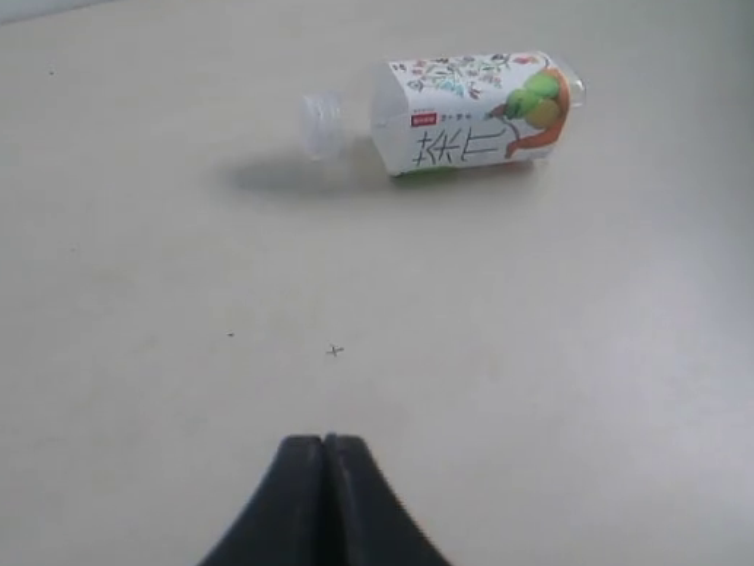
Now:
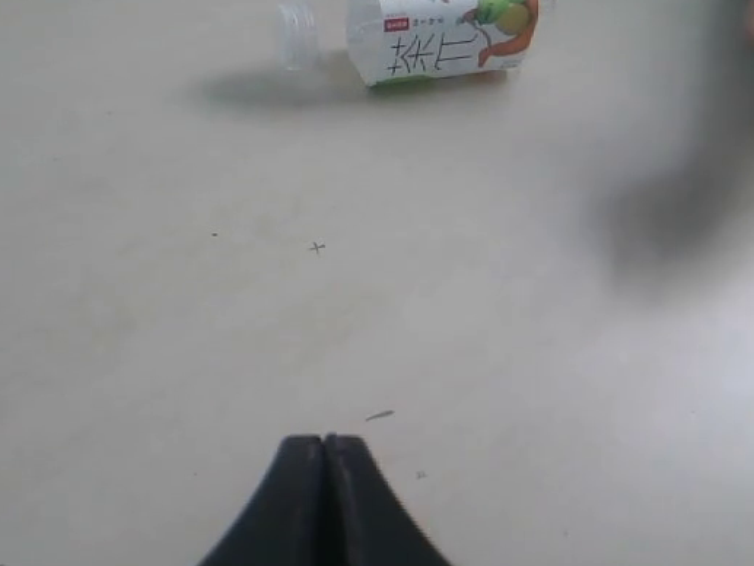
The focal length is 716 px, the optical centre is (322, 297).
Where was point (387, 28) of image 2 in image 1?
[413, 123]
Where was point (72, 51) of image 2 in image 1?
[95, 134]
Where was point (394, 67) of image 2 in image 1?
[419, 159]
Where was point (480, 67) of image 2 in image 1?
[507, 159]
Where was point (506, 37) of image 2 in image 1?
[535, 131]
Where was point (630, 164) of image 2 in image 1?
[663, 265]
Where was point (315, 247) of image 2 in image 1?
[333, 350]
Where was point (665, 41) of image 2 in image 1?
[699, 131]
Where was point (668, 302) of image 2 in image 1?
[705, 424]
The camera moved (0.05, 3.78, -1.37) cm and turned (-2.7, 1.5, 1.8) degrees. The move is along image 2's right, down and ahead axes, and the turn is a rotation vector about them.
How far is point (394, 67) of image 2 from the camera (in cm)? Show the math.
Match in image 1: (419, 159)
Lens distortion: small
Corrected for the turn = (419, 159) rotated by (2.7, -1.5, -1.8) degrees = (396, 121)
Parallax in y = 121 - 67 = 54 px
Pixels from centre = 121 - 297 = -176 px
Depth = (focal length * move down - pixels from centre * move ahead) / parallax = (716 * 3.78 - (-176) * (-1.37)) / 54 = (2706.48 - 241.12) / 54 = 2465.36 / 54 = 45.7 cm
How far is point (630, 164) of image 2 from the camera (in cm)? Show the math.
Match in image 1: (663, 265)
Lens distortion: small
Corrected for the turn = (663, 265) rotated by (2.7, -1.5, -1.8) degrees = (640, 221)
Parallax in y = 221 - 164 = 57 px
Pixels from centre = 221 - 297 = -76 px
Depth = (focal length * move down - pixels from centre * move ahead) / parallax = (716 * 3.78 - (-76) * (-1.37)) / 57 = (2706.48 - 104.12) / 57 = 2602.36 / 57 = 45.7 cm
